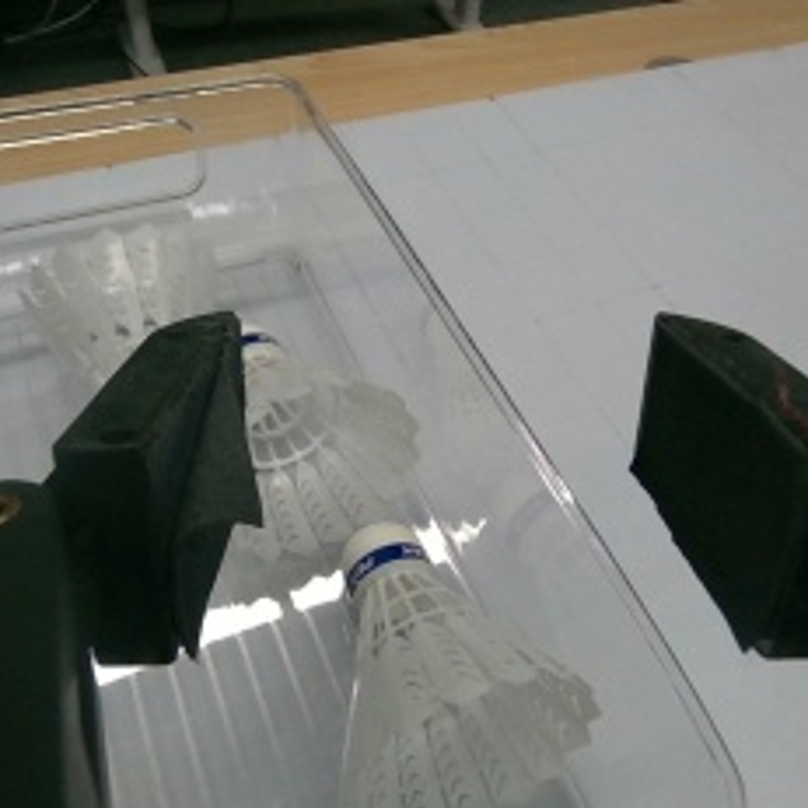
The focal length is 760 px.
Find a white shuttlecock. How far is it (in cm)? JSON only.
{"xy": [473, 711], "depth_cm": 16.3}
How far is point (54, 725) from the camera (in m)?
0.052
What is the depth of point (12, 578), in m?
0.066
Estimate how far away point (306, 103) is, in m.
0.254
